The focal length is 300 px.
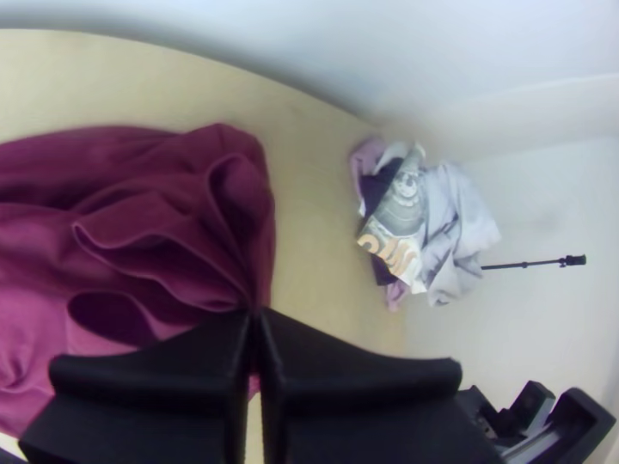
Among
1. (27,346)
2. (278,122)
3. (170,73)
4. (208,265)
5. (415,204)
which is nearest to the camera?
(27,346)

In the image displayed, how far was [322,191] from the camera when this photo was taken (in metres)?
0.426

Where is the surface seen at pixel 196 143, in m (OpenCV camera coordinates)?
(-0.101, -0.083, 0.248)

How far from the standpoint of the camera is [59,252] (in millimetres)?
148

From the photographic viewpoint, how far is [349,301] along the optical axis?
45.1 cm

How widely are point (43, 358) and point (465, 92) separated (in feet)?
3.176

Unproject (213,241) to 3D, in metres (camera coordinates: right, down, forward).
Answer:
(-0.075, 0.007, 0.223)

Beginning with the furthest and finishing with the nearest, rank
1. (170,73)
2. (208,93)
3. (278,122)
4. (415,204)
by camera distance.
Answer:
(415,204) > (278,122) > (208,93) > (170,73)

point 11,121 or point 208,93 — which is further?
point 208,93

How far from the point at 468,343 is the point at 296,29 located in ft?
4.382

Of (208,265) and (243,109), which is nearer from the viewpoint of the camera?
(208,265)

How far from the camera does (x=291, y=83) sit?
568 mm

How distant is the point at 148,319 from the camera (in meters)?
0.183

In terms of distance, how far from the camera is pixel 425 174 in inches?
18.05

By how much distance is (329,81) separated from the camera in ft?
1.918

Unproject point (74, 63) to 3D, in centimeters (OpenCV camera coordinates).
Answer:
(-19.8, -15.6, 16.8)

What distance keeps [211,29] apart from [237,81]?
0.431ft

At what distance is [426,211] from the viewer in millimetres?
466

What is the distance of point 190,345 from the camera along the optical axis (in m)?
0.059

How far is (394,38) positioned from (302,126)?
0.272 m

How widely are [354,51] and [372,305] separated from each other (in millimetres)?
466

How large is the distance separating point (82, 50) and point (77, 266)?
202 mm

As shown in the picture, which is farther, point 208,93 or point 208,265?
point 208,93
